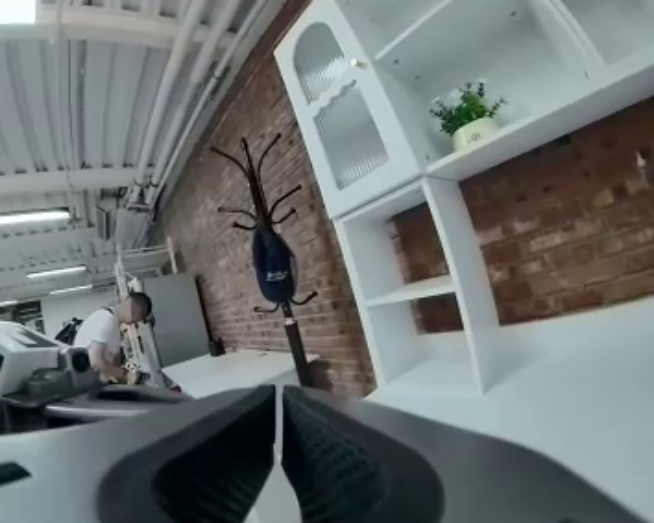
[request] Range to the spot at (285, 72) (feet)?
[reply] Depth: 2.7 feet.
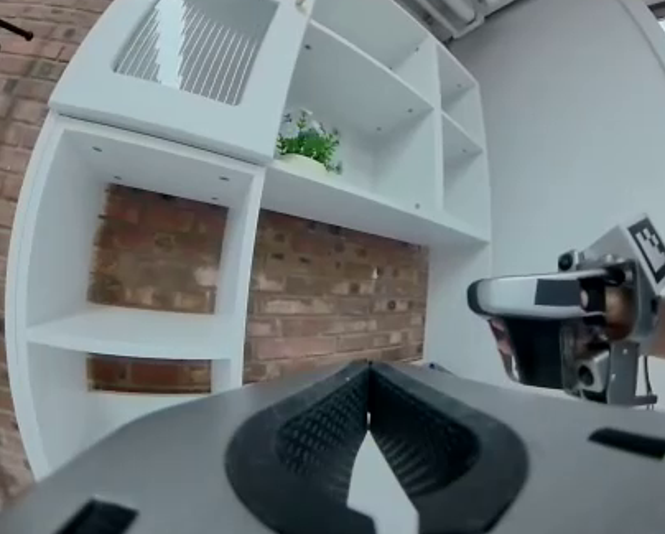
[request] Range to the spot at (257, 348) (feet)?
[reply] Depth: 2.1 feet.
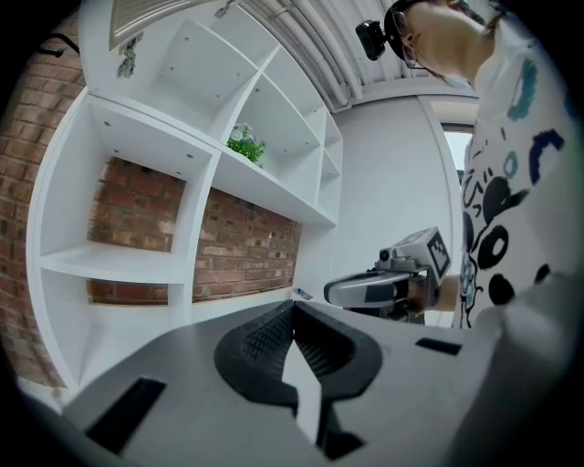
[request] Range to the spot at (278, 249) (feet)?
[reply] Depth: 2.8 feet.
